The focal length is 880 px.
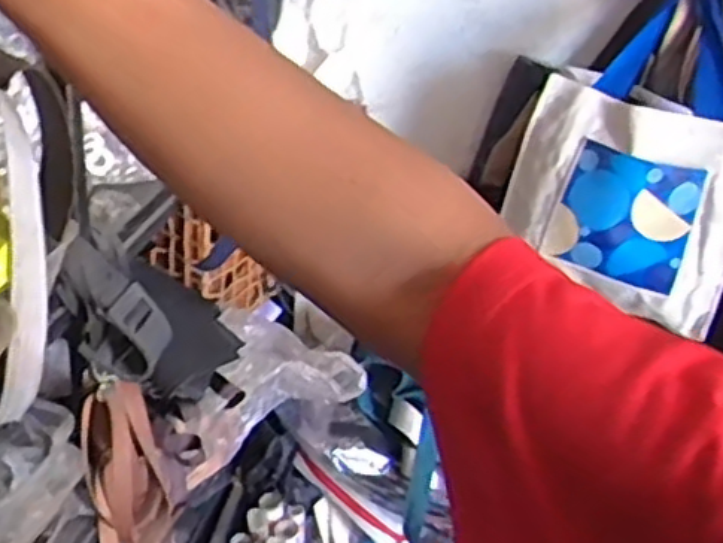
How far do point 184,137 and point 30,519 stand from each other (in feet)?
1.645

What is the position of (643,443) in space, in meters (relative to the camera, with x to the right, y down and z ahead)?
(0.084, 0.051, 0.263)

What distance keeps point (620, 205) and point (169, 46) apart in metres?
0.801

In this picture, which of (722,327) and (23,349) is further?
(722,327)

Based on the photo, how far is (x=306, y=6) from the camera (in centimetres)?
86.9

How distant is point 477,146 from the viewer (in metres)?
1.187

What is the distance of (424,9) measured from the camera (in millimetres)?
1107

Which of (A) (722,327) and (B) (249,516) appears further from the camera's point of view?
(B) (249,516)

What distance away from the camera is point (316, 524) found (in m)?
1.306

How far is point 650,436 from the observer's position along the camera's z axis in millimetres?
264

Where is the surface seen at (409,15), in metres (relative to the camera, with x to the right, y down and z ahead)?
(0.060, -0.321, 1.109)

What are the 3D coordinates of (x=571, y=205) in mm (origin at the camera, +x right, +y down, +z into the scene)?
(243, -77, 1022)

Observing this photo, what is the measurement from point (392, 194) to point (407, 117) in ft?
2.974

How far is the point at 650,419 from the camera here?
267mm

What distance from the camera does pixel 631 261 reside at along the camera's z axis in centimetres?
104.0

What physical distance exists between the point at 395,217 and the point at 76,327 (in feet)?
1.503

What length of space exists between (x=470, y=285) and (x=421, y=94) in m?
0.885

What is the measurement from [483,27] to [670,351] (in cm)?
88.8

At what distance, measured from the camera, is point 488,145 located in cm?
118.0

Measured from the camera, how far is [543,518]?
11.52 inches

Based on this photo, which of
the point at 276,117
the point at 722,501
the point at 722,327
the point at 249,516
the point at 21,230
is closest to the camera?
the point at 722,501

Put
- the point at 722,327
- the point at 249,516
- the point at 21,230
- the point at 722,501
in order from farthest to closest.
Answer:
the point at 249,516 → the point at 722,327 → the point at 21,230 → the point at 722,501
